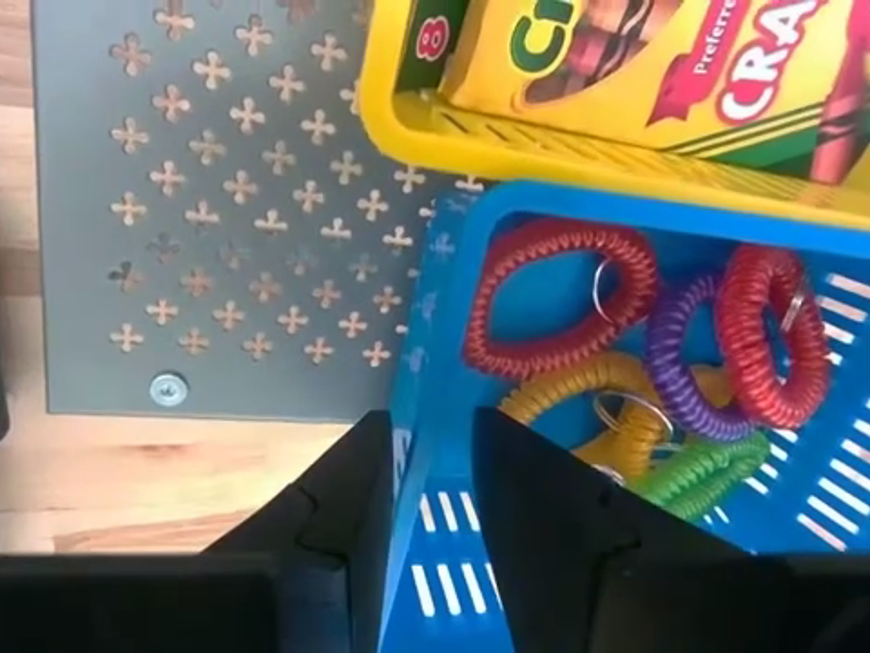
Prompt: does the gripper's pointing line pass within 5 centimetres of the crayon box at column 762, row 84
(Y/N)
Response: N.

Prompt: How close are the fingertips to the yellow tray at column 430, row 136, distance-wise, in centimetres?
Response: 5.3 centimetres.

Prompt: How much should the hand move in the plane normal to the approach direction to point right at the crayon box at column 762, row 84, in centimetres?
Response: 6.8 centimetres right; 6.3 centimetres up.

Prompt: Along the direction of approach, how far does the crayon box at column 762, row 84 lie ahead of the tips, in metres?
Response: 0.035 metres.

